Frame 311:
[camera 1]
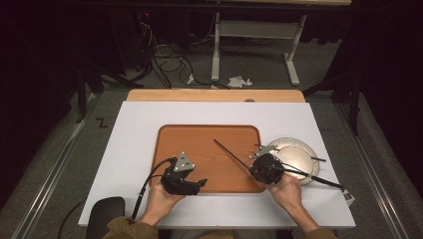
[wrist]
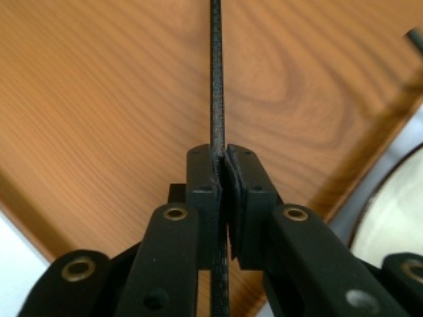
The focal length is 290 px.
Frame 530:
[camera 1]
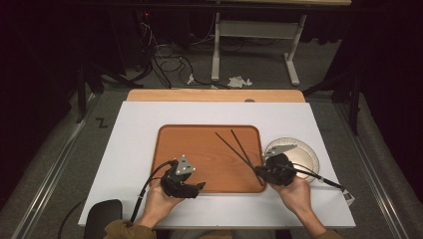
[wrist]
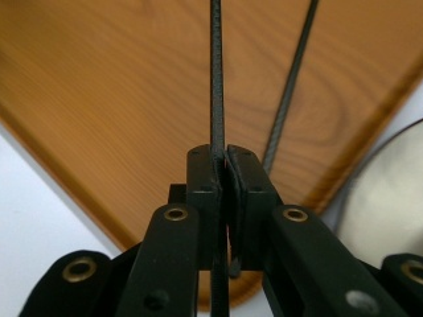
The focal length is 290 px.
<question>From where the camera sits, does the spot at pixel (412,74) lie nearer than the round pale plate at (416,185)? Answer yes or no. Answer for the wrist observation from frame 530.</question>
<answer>No.</answer>
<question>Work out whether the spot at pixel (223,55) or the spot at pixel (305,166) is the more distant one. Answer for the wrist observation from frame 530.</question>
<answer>The spot at pixel (223,55) is deeper.</answer>
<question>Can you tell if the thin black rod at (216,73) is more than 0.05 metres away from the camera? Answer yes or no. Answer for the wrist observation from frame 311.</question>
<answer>Yes.</answer>
